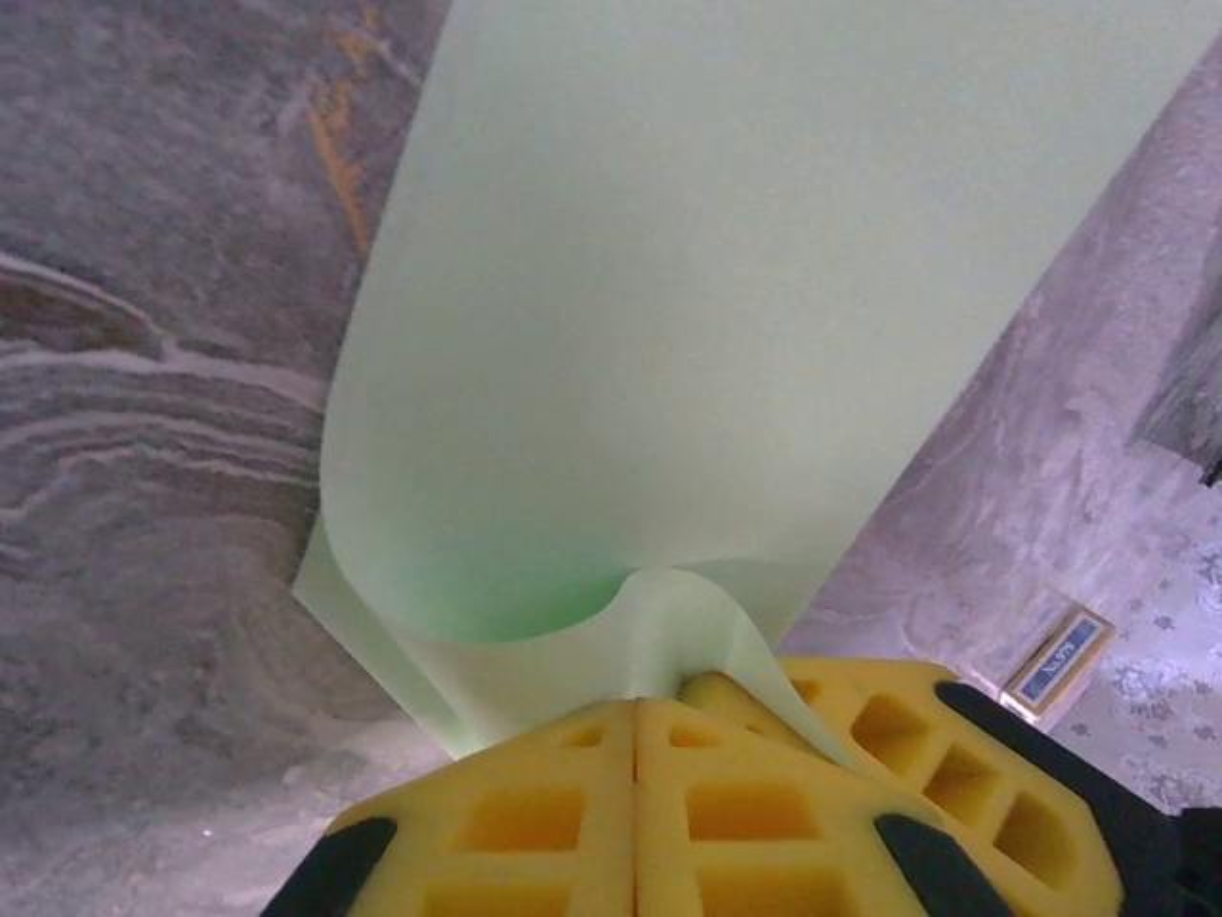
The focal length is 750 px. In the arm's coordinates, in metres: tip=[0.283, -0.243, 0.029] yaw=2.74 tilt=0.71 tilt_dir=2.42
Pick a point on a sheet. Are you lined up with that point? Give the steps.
Sheet: pixel (764, 287)
Where the gripper would land if it went straight down: (596, 703)
Offset right in the picture ≈ 0.030 m
Offset up in the picture ≈ 0.047 m
Picture right, in the arm's axes = (cos(yaw), sin(yaw)) = (cos(2.74), sin(2.74)) = (-0.920, 0.391)
Picture up, in the arm's axes = (-sin(yaw), cos(yaw)) = (-0.391, -0.920)
Move = offset right × picture right + offset up × picture up = 0.030 × (-0.920, 0.391) + 0.047 × (-0.391, -0.920) = (-0.046, -0.032) m
Goal = tip + move = (0.283, -0.243) + (-0.046, -0.032) = (0.237, -0.275) m
Length of the move = √((-0.046)² + (-0.032)²) = 0.056 m
Lined up (within 0.02 m)? 0.056 ≥ 0.02, so no
